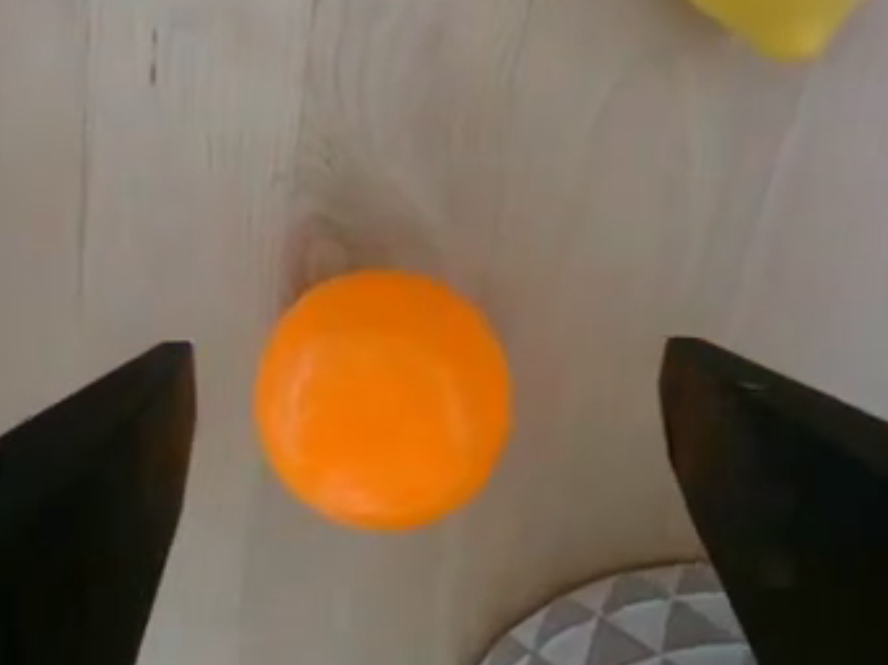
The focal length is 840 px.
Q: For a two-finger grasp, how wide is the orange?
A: 48 millimetres
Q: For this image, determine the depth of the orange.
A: 153 millimetres
